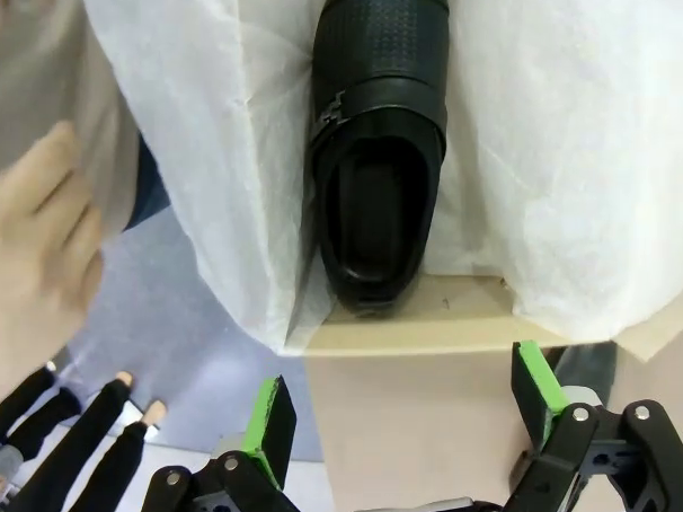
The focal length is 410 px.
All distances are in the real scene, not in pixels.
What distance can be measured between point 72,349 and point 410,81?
2050 mm

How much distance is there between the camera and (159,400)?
167.2 centimetres

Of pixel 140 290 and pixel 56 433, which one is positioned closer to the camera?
pixel 140 290

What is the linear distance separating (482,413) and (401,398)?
0.287 ft

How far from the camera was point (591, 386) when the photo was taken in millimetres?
313

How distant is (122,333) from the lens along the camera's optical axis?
1.551 metres

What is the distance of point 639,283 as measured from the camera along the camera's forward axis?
0.657 feet

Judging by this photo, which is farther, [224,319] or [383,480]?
[224,319]

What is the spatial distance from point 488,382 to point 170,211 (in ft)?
4.038

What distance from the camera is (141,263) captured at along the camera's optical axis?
1.408 meters

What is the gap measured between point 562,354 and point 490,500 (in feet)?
0.826

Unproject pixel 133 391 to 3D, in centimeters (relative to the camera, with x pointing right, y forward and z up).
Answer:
(-99.0, 168.1, -62.8)

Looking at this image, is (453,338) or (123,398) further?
(123,398)

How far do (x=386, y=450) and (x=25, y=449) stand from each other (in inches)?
77.77

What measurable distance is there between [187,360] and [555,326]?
1575 mm

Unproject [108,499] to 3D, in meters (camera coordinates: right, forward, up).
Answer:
(-0.926, 1.207, -0.932)

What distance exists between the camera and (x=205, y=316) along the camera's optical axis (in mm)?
1455

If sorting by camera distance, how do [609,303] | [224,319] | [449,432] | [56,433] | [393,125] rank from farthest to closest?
[56,433] → [224,319] → [449,432] → [609,303] → [393,125]

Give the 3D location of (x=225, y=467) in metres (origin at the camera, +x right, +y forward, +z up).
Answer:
(-0.030, 0.091, -0.053)

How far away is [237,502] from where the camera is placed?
8.0 cm

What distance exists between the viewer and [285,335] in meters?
0.229

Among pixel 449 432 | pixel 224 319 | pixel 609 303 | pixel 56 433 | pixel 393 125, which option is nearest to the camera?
pixel 393 125

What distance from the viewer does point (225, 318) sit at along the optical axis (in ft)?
4.725
